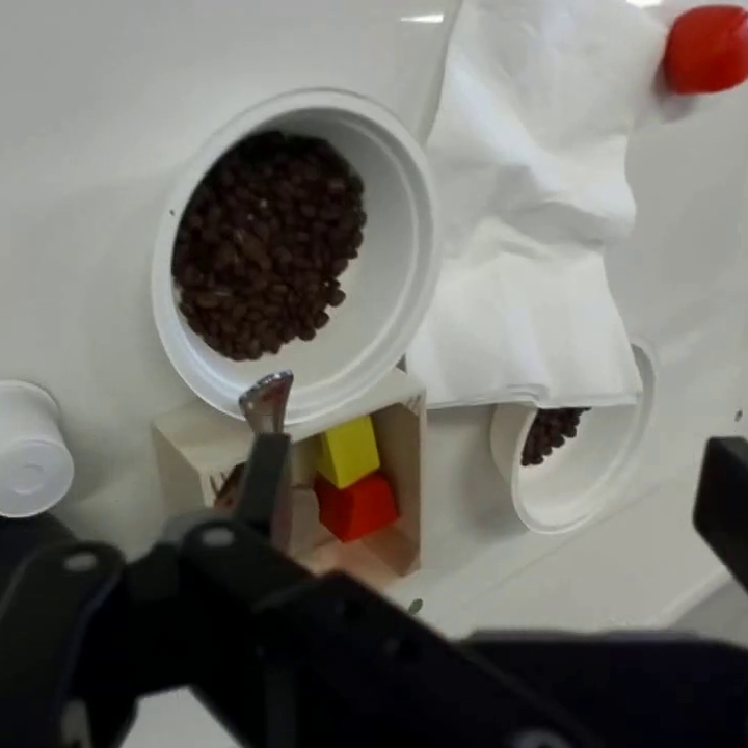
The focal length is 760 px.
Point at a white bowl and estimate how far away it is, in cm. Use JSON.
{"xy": [341, 362], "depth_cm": 39.2}
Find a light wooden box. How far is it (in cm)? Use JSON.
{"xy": [203, 439], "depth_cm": 37.6}
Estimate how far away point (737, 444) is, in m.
0.150
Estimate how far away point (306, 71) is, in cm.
36.6
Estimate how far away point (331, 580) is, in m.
0.097
